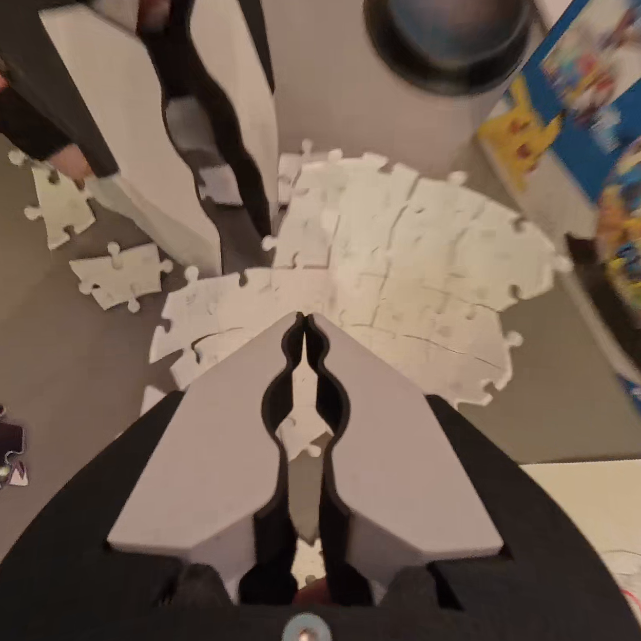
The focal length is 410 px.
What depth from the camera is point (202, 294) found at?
0.590 feet

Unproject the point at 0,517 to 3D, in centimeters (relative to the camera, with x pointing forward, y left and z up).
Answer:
(17.7, 14.7, -9.1)

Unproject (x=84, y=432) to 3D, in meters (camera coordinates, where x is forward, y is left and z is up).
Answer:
(0.187, 0.112, -0.054)

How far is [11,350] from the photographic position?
190 mm

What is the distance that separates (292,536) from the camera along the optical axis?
0.187 meters

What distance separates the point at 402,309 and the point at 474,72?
0.461 feet

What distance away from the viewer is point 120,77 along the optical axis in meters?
0.129

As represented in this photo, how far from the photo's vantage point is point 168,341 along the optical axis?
0.587ft

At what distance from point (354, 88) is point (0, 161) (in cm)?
18.2

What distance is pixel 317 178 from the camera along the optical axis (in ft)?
0.631

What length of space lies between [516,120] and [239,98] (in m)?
0.126

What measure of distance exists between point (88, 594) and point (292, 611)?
29mm

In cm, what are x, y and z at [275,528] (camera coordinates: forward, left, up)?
(7.0, 0.8, -3.7)

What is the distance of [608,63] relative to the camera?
155mm

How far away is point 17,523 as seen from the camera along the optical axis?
0.177 metres

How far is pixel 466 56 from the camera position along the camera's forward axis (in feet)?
0.737
